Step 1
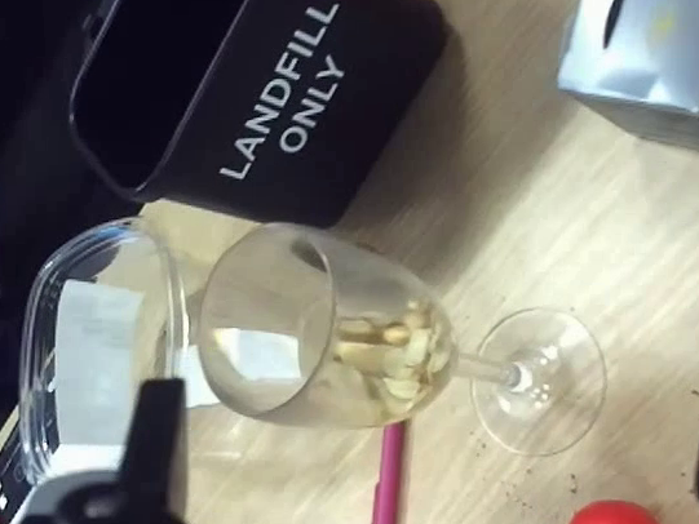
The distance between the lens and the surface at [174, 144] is 51.2 cm.
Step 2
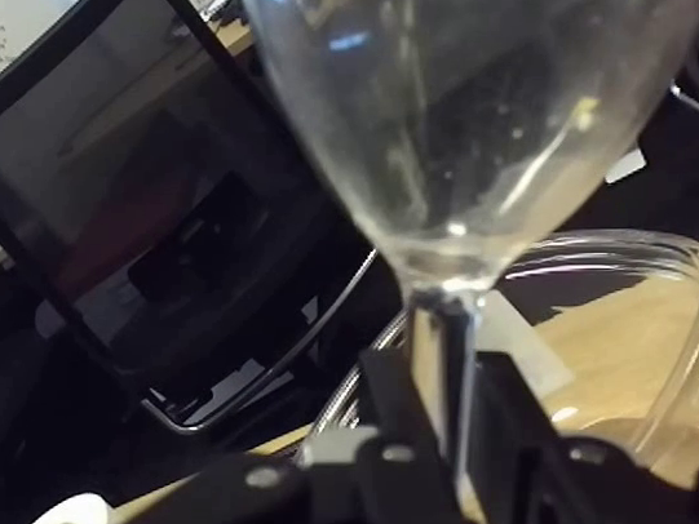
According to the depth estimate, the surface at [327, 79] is 13.8 cm from the camera.
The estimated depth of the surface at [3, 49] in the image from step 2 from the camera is 267.7 cm.
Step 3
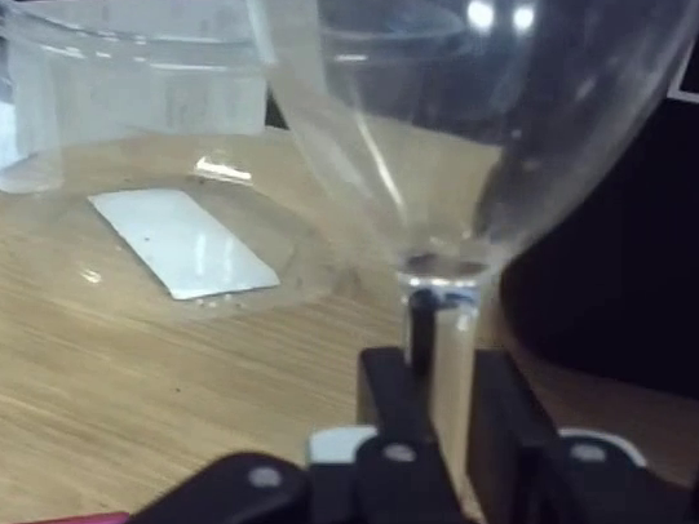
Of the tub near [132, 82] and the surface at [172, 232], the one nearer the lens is the tub near [132, 82].
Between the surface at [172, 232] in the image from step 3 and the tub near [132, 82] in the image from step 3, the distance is 12.9 cm.
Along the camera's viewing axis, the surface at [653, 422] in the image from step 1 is 48.7 cm out.
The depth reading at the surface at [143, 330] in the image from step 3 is 34.3 cm.
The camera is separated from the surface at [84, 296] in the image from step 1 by 73.0 cm.
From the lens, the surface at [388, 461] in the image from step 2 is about 12.6 cm away.
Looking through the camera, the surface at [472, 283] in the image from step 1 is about 57.6 cm away.
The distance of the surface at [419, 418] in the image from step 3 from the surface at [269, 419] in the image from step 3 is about 17.4 cm.
